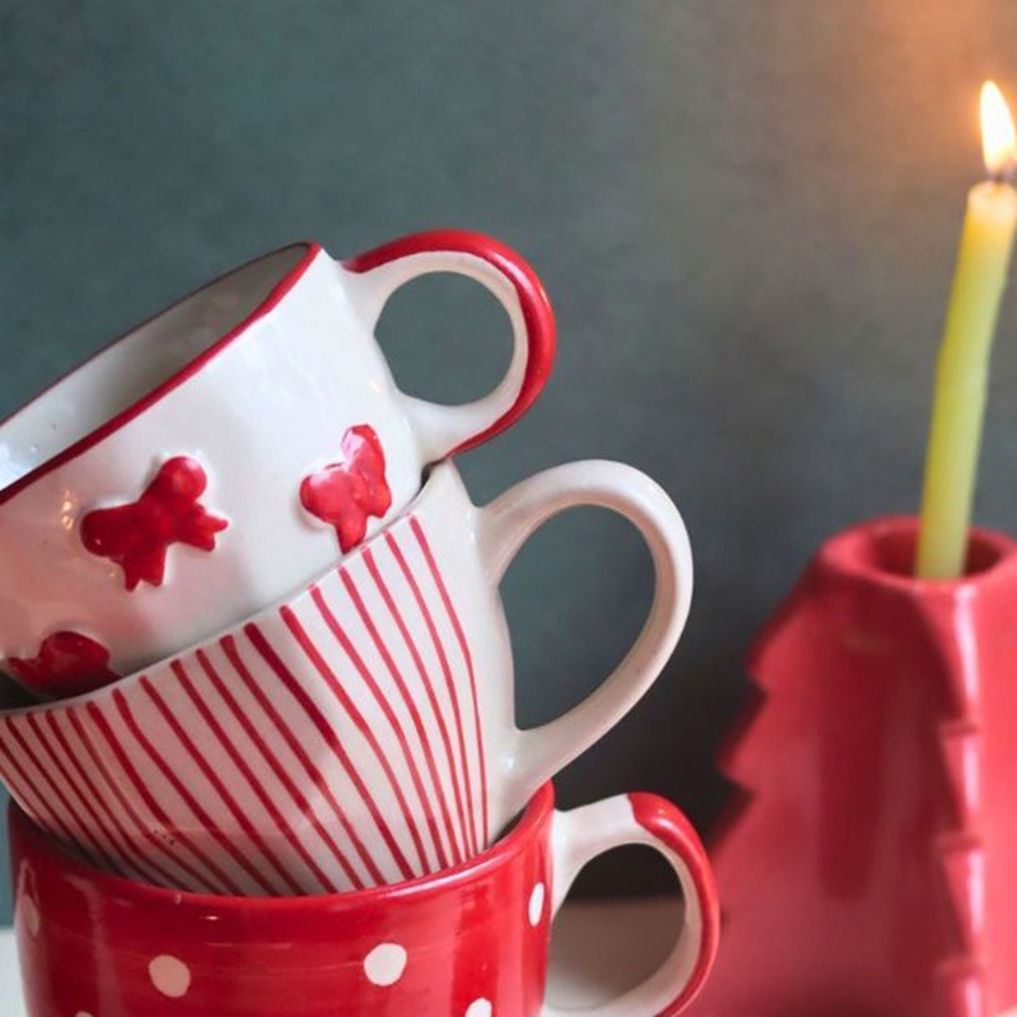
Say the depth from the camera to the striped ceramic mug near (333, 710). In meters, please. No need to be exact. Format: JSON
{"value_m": 0.60}
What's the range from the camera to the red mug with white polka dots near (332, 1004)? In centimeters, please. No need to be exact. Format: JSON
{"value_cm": 61}
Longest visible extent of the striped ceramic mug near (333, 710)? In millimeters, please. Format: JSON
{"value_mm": 118}
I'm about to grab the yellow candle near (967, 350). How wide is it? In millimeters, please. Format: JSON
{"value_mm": 10}
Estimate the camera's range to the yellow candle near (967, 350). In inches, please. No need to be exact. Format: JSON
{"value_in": 29}
